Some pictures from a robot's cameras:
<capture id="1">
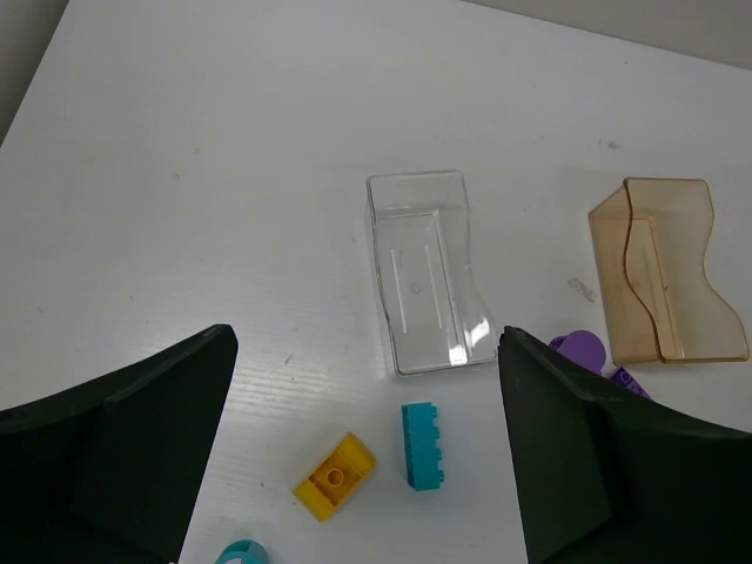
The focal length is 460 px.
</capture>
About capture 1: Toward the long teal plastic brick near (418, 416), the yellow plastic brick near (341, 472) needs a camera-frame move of 0.059 metres to the right, 0.039 metres up and 0.011 metres forward.
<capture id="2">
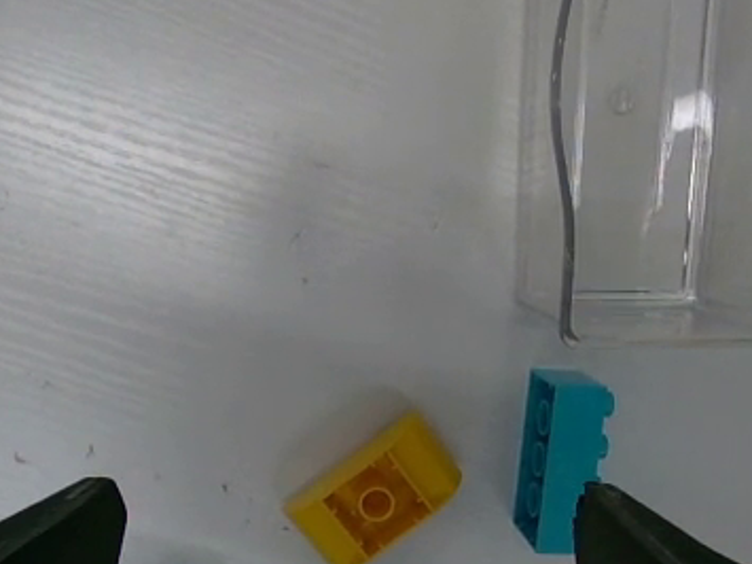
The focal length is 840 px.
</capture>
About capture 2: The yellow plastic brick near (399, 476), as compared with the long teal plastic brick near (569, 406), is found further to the left in the image.
